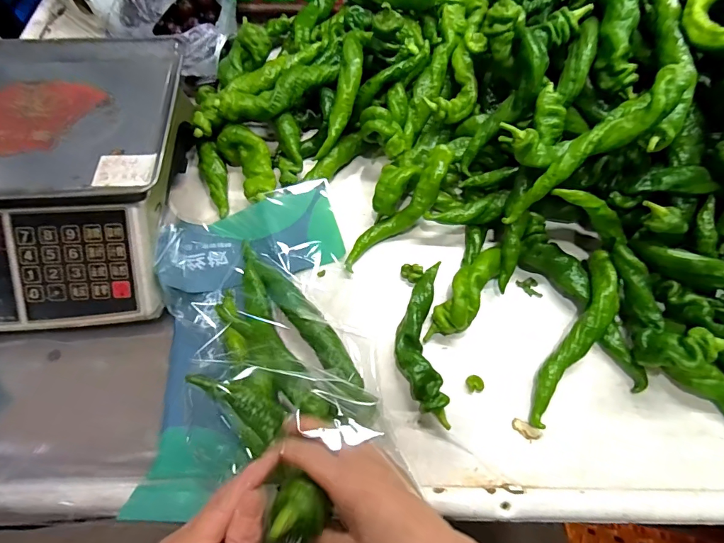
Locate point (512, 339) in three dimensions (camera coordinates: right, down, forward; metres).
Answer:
(0.171, 0.078, 0.467)

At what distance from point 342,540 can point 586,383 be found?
0.309m

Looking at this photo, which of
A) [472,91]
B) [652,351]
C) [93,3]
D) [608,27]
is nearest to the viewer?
[652,351]

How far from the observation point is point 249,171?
525 mm

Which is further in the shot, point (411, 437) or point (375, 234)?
point (375, 234)

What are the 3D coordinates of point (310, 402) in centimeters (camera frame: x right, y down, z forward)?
(-4.9, 12.6, 39.3)

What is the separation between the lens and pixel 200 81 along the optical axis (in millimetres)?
590

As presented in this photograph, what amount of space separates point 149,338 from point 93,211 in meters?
0.145

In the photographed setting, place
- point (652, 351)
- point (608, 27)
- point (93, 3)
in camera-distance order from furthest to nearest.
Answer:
point (93, 3), point (608, 27), point (652, 351)

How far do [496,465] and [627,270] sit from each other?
0.248m

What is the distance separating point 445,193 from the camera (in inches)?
21.28

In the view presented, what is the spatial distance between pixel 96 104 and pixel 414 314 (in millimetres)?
422

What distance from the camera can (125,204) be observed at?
0.418 meters

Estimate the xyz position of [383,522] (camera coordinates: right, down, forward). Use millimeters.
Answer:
(14, 157, 257)

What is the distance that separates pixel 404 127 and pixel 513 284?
248mm

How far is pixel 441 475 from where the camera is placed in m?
0.400

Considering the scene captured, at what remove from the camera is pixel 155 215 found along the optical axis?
443 mm

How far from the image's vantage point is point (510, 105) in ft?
1.560

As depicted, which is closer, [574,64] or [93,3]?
[574,64]

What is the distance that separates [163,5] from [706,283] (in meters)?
0.754

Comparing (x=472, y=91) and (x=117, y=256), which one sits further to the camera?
(x=472, y=91)

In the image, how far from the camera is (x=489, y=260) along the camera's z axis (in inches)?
18.15

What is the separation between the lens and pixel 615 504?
0.365m
